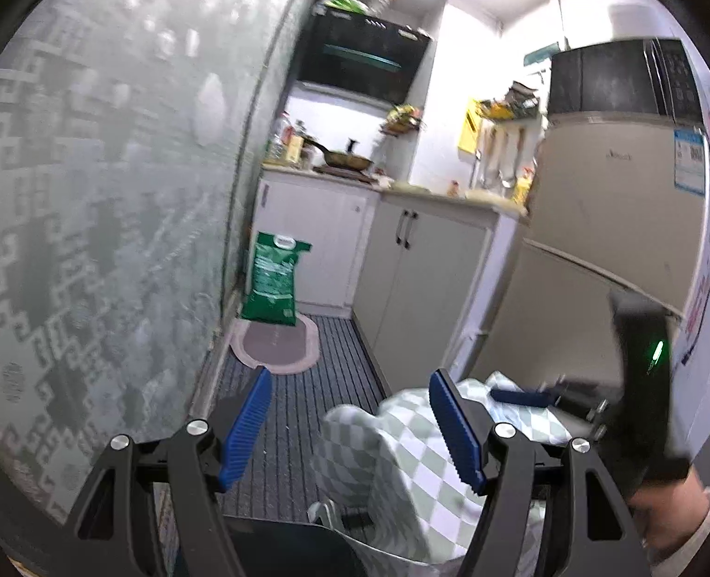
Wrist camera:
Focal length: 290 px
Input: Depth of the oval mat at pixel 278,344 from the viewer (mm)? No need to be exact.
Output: 1163 millimeters
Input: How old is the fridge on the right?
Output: Can't tell from the photo
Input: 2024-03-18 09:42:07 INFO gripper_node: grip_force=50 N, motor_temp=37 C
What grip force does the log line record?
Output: The log line records a grip force of 50 N.
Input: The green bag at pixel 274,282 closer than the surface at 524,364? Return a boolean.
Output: False
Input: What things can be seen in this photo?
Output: A kitchen with cabinets, a pan, bottles, hanging utensils, a fridge, a floor mat, a green bag, a checkered cloth and a gripper with blue pads.
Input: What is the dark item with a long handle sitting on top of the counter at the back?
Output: A frying pan
